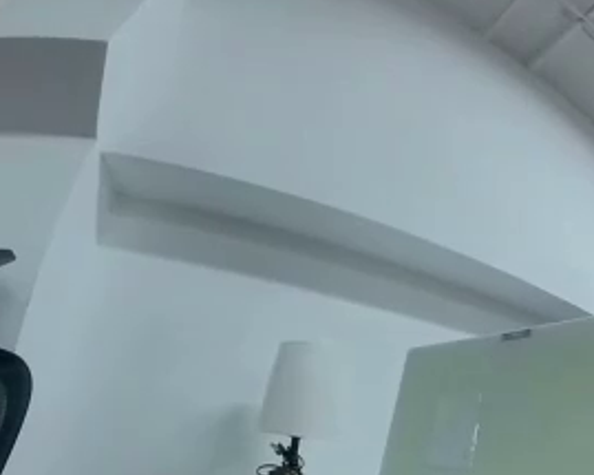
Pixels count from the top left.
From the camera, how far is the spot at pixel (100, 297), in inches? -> 27.9
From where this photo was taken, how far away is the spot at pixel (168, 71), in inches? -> 33.8
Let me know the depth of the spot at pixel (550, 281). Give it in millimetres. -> 930
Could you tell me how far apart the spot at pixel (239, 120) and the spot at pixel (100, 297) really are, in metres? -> 0.526
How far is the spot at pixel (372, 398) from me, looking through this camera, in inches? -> 29.7
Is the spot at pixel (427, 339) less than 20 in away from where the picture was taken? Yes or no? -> No
